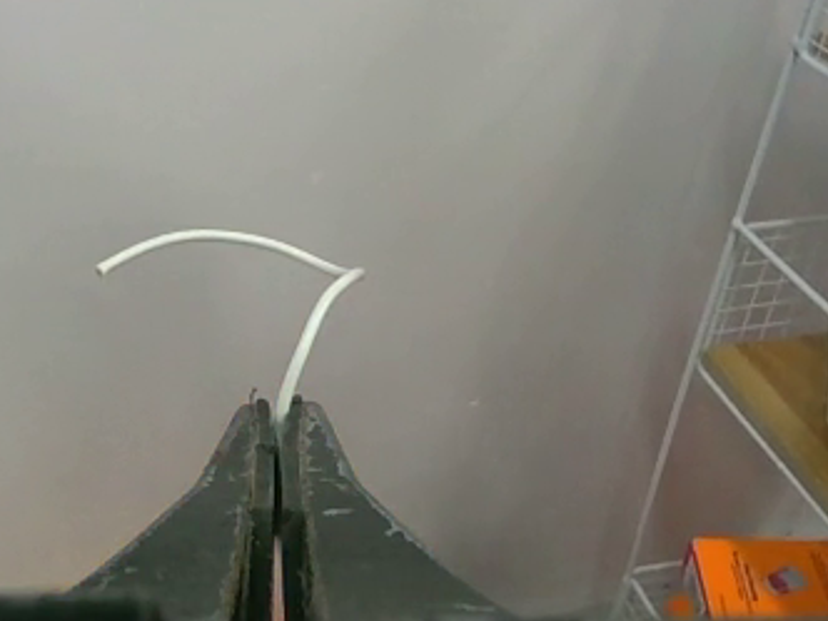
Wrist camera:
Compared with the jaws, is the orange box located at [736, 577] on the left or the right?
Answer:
Looks like right.
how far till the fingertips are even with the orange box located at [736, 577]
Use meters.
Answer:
Roughly 0.14 meters ahead of the tips.
